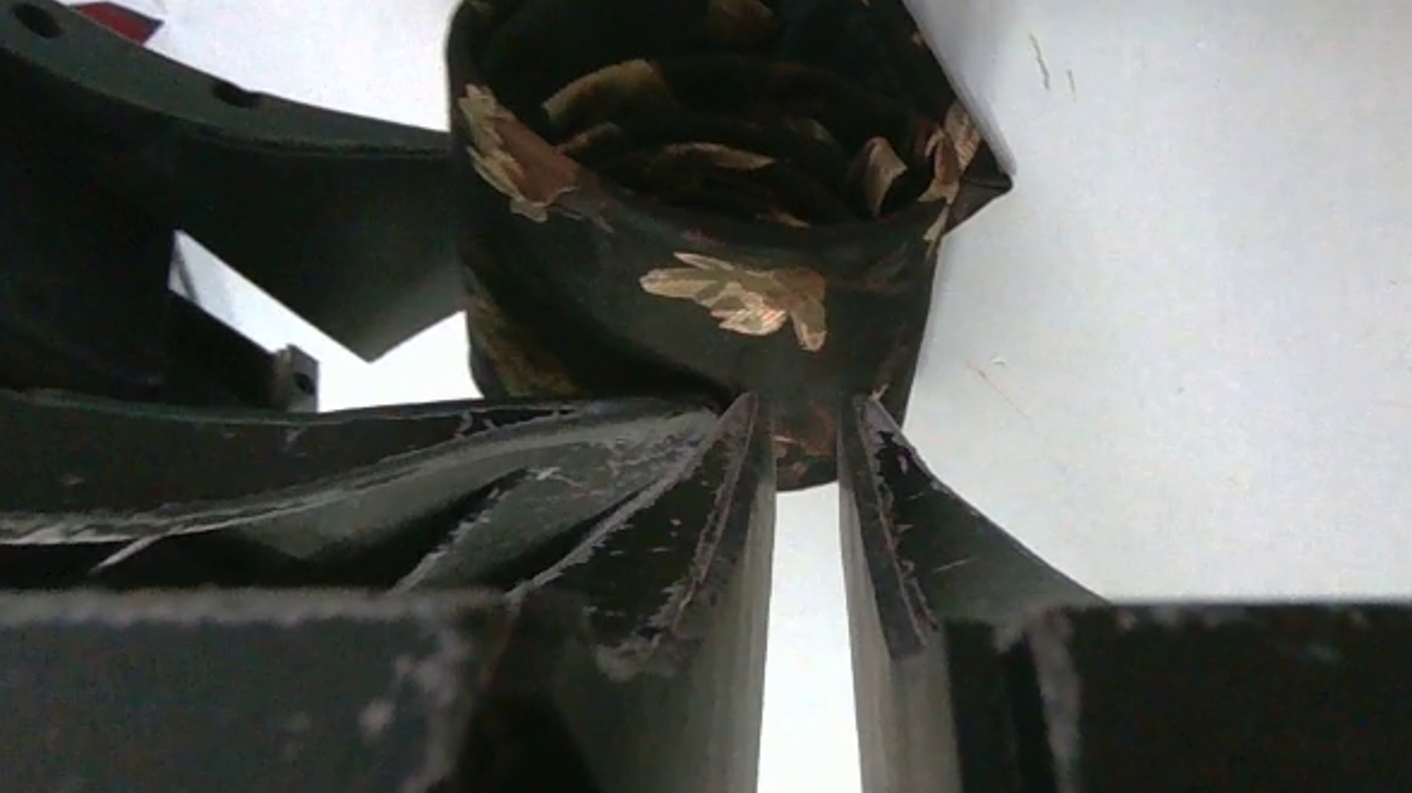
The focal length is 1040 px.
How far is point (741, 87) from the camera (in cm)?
19.7
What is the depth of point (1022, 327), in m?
0.194
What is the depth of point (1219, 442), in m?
0.176
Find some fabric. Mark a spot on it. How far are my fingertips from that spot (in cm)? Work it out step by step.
Where the fingertips would meet: pixel (802, 415), depth: about 14.9 cm
Fabric: pixel (732, 164), depth: about 19.8 cm
Forward = object depth - fingertip depth = 19.8 - 14.9 = 4.9 cm
Right of the fingertips: about -1.4 cm
Down from the fingertips: about -4.2 cm
Total distance = sqrt(forward^2 + right^2 + down^2) = sqrt(4.9^2 + (-1.4)^2 + (-4.2)^2) = 6.6 cm
